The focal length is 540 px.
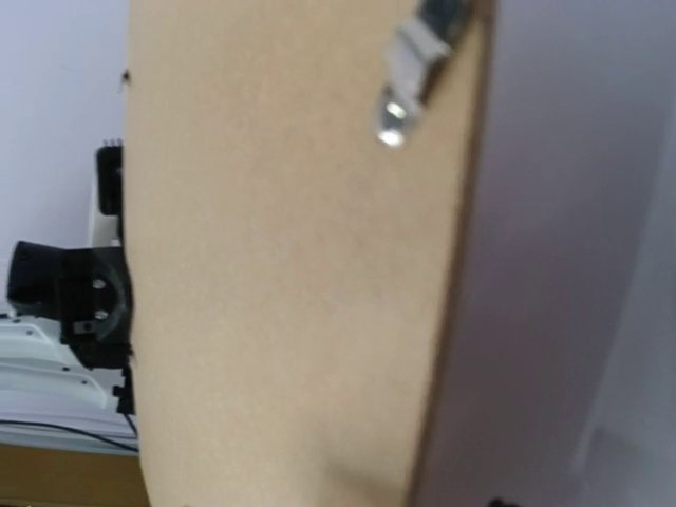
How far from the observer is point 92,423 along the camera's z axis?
88.1 centimetres

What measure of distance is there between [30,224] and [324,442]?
0.836m

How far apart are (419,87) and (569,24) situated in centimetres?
18.3

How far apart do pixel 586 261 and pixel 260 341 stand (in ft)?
0.415

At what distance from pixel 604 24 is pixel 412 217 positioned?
0.568ft

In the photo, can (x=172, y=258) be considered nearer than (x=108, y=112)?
Yes

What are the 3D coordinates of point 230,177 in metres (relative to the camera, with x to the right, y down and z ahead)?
(-0.025, -0.018, 0.128)

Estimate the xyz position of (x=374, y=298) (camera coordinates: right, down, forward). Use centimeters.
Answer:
(0.6, 0.6, 7.3)

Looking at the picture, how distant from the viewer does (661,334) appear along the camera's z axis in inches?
5.83

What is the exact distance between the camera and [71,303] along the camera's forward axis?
0.368 m

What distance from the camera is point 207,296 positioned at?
0.156m

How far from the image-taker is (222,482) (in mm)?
156

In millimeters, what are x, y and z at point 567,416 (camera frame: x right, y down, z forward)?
(83, 58, 178)

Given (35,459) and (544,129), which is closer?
(544,129)

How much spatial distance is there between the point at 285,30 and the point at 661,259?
0.431 ft

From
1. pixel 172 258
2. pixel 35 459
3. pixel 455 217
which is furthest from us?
pixel 35 459

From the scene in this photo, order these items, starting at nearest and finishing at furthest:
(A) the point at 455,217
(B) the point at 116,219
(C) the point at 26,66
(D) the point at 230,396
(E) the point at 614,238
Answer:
(A) the point at 455,217 → (D) the point at 230,396 → (E) the point at 614,238 → (B) the point at 116,219 → (C) the point at 26,66

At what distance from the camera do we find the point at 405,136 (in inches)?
2.57

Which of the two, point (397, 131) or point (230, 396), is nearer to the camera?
point (397, 131)

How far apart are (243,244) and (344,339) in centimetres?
4.9

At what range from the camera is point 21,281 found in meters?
0.405

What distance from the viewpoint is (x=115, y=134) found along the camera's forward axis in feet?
2.502

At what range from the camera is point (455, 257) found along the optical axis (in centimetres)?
6.0
